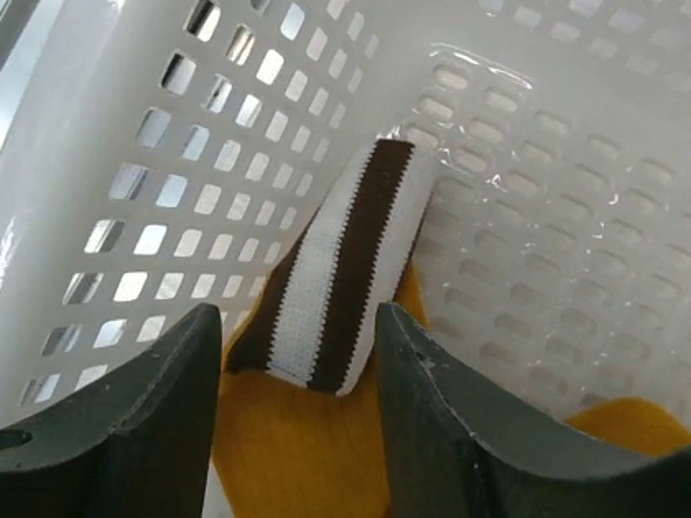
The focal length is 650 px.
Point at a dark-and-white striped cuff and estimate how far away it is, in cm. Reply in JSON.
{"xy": [306, 333], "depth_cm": 15.0}
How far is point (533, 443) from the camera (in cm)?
7.8
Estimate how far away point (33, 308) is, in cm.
10.7
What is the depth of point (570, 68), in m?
0.175
